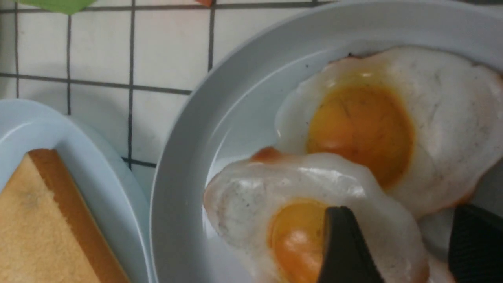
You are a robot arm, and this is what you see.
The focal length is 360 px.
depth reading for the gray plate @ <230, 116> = 16.0 cm
